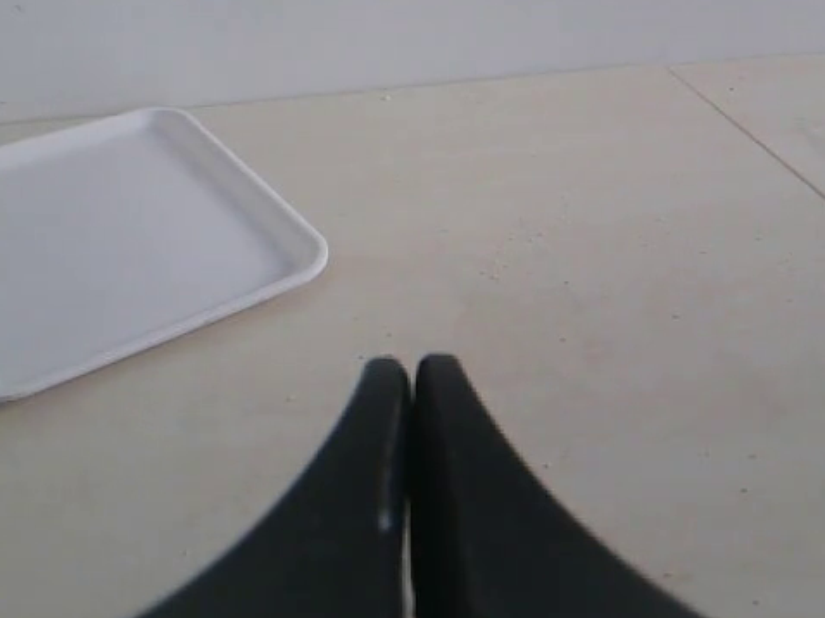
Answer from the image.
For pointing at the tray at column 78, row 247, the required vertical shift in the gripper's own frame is down.
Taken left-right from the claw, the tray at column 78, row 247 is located 19.4cm to the left.
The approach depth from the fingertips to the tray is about 36.0cm.
